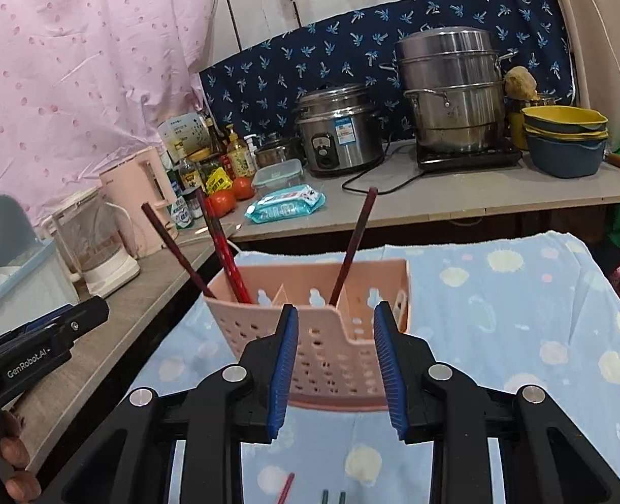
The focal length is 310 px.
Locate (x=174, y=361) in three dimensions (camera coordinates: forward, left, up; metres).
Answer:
(0.420, 0.204, -0.164)

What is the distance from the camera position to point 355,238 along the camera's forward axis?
26.0 centimetres

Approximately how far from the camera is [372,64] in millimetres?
950

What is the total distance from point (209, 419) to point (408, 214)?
23.21 inches

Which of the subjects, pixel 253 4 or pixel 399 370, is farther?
pixel 253 4

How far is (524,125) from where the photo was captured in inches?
23.29

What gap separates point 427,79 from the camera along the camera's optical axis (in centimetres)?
64.1

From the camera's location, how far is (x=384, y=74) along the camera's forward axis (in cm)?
96.3

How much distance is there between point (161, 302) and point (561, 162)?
88.7 cm

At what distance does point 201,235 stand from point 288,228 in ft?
0.720

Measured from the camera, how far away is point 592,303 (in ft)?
0.946

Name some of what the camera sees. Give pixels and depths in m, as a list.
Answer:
- red chopstick (283, 496): 0.227 m
- pink perforated utensil holder (328, 327): 0.245 m

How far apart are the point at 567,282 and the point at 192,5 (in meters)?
1.485

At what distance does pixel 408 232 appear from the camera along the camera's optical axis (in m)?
0.623

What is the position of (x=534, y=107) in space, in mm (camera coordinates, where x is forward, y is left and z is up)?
(615, -592, 381)

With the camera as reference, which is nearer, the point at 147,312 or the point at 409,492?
the point at 409,492

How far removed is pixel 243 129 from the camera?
126.9cm

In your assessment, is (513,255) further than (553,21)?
No
